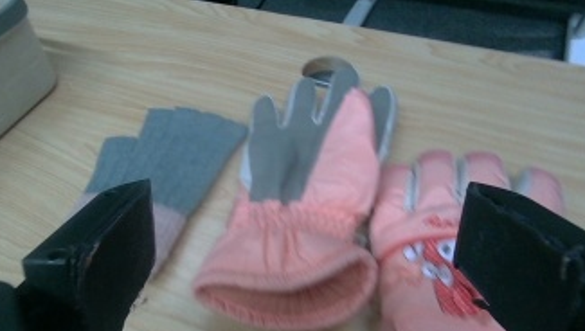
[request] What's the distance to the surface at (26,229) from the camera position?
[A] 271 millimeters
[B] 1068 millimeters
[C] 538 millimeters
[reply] A
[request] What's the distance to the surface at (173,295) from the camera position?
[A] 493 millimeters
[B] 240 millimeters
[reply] B
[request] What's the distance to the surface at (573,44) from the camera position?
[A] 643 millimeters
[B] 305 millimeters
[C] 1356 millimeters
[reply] C
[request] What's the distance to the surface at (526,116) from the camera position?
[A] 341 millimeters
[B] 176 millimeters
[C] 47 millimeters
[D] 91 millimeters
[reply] A
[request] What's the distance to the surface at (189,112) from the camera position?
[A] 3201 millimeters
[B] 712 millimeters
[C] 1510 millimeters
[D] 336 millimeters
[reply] D
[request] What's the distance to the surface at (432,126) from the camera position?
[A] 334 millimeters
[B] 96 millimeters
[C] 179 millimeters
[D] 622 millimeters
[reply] A
